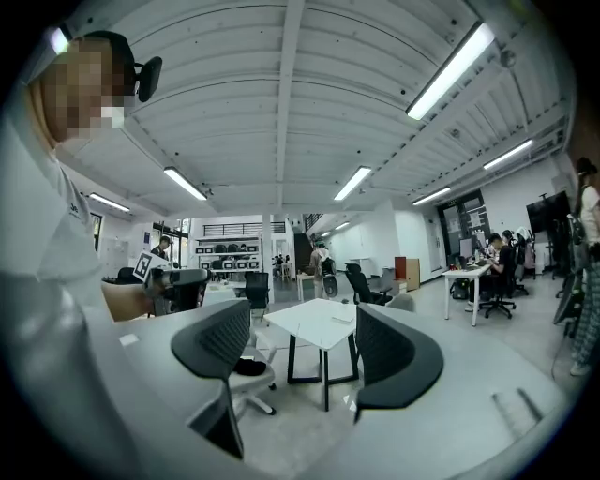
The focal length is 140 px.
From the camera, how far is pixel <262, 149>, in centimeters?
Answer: Around 202.3cm.
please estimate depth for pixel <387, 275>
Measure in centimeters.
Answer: Pixel <387, 275> sits about 361.5cm away.
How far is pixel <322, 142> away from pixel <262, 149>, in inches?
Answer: Estimated: 37.3in.
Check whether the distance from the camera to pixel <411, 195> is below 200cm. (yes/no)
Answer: No.
